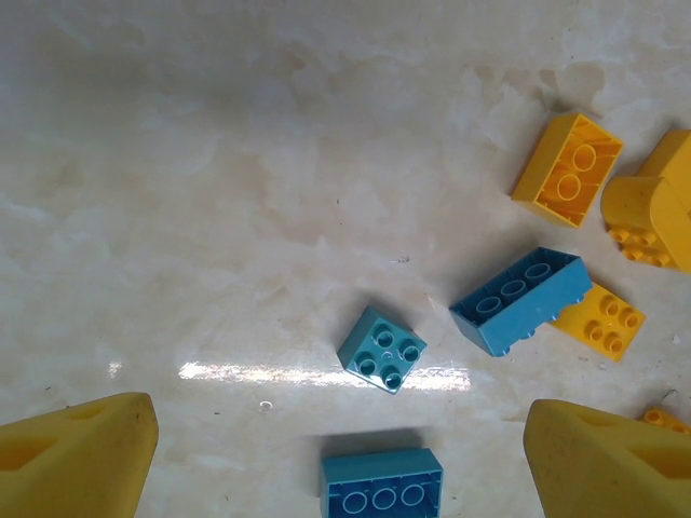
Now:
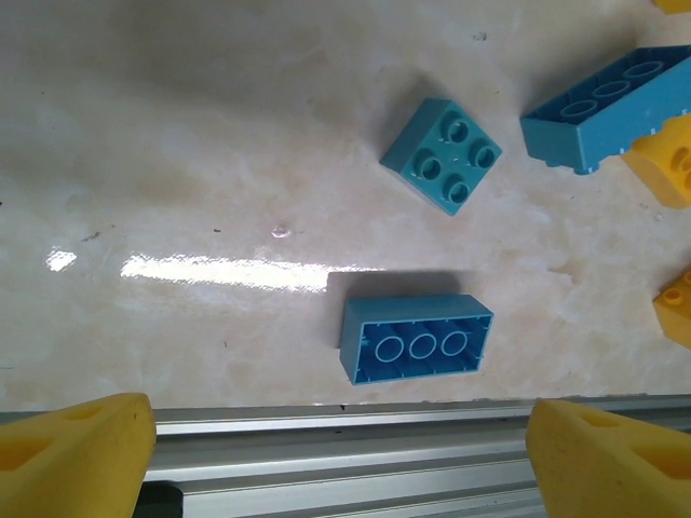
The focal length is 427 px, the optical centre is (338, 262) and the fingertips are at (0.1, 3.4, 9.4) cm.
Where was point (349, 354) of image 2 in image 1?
[323, 506]
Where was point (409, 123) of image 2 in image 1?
[356, 324]
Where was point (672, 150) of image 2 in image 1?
[582, 323]
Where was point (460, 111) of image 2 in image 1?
[387, 323]
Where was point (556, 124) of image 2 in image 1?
[467, 321]
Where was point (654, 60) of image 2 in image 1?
[546, 263]
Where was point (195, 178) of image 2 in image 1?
[199, 378]
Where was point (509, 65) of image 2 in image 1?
[431, 274]
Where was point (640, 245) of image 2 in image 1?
[590, 391]
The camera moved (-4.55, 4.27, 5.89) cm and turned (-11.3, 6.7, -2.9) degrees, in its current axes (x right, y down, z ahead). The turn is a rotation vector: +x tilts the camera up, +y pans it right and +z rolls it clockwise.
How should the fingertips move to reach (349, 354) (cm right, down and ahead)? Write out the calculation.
In image 1: (323, 506)
Lens distortion: small
Corrected for the turn = (323, 506) rotated by (11.3, -6.7, 2.9) degrees = (266, 404)
Parallax in x = 266 − 349 = -83 px
Pixels from centre = 266 − 338 = -72 px
Depth = (focal length × move right − pixels from centre × move ahead) ÷ parallax = (427 × (-4.55) − (-72) × 5.89) ÷ (-83) = (-1942.85 − (-424.08)) ÷ (-83) = -1518.77 ÷ (-83) = 18.3 cm
Right of the camera = (x − centre x) × depth ÷ focal length = (349 − 338) × 18.3 ÷ 427 = 0.5 cm
Down from the camera = (y − centre y) × depth ÷ focal length = (354 − 262) × 18.3 ÷ 427 = 3.9 cm
Offset = (right, down, depth) − fingertips = (0.5, 3.9, 18.3) − (0.1, 3.4, 9.4) = (0.4, 0.5, 8.9) cm
Between the fingers? no
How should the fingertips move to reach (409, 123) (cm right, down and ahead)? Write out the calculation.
In image 1: (356, 324)
Lens distortion: small
Corrected for the turn = (356, 324) rotated by (11.3, -6.7, 2.9) degrees = (305, 239)
Parallax in y = 239 − 123 = 116 px
Pixels from centre = 239 − 262 = -23 px
Depth = (focal length × move down − pixels from centre × move ahead) ÷ parallax = (427 × 4.27 − (-23) × 5.89) ÷ 116 = (1823.29 − (-135.47)) ÷ 116 = 1958.76 ÷ 116 = 16.9 cm
Right of the camera = (x − centre x) × depth ÷ focal length = (409 − 338) × 16.9 ÷ 427 = 2.8 cm
Down from the camera = (y − centre y) × depth ÷ focal length = (123 − 262) × 16.9 ÷ 427 = -5.5 cm
Offset = (right, down, depth) − fingertips = (2.8, -5.5, 16.9) − (0.1, 3.4, 9.4) = (2.7, -8.9, 7.5) cm
Between the fingers? no
